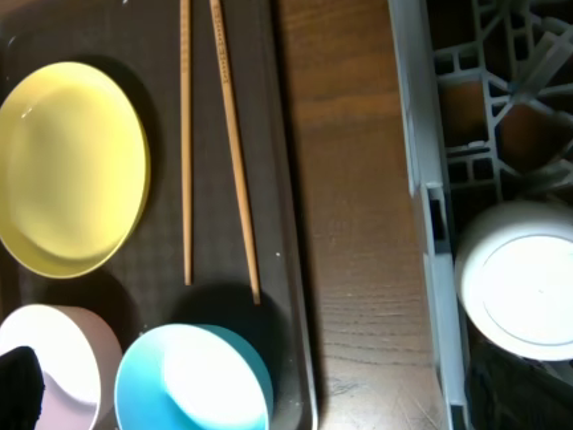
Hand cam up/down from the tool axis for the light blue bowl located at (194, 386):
Down
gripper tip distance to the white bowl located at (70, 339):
323 mm
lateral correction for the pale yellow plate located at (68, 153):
Left
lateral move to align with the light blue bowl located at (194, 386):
42 mm left
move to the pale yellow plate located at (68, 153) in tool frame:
161 mm left, then 30 mm down, then 303 mm forward
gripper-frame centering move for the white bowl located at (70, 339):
153 mm left, then 174 mm down
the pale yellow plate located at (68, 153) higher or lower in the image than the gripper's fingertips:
Higher
